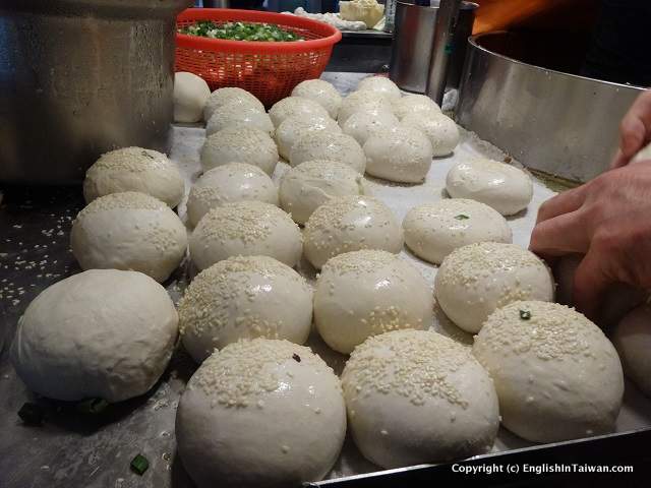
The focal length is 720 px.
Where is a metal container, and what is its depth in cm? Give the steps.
Pixel: (540, 108)
Opposite edges: (467, 69), (617, 146)
Size in pixels = √((617 - 467)² + (146 - 69)²) = 169 px
Real size ≈ 22.8 cm
Depth = focal length · real size / size in pixels = 720 · 22.8 / 169 = 97.1 cm
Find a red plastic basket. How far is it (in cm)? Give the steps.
Pixel: (254, 57)
Opposite edges: (177, 49), (330, 55)
Size in pixels = √((330 - 177)² + (55 - 49)²) = 153 px
Real size ≈ 23.6 cm
Depth = focal length · real size / size in pixels = 720 · 23.6 / 153 = 111.1 cm
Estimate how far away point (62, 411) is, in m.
0.61
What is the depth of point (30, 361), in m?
0.60
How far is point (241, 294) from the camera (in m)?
0.65
